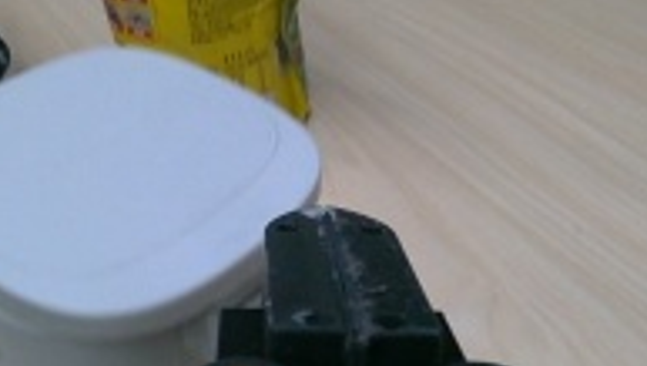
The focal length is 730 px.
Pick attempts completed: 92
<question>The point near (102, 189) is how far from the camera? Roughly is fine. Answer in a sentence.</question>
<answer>From the lens, the point near (102, 189) is about 14 centimetres away.</answer>
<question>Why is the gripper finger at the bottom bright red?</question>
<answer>It isn't red; it's black.</answer>
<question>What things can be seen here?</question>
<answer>A white-lidded container, a yellow package, a black gripper and a wooden surface</answer>
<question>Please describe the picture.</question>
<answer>A dark gripper finger reaches in from the bottom beside a rounded white object, with a yellow printed package behind it on a light wood-grain surface.</answer>
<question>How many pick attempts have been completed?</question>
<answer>92 pick attempts have been completed.</answer>
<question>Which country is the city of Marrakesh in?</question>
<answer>Marrakesh is in Morocco.</answer>
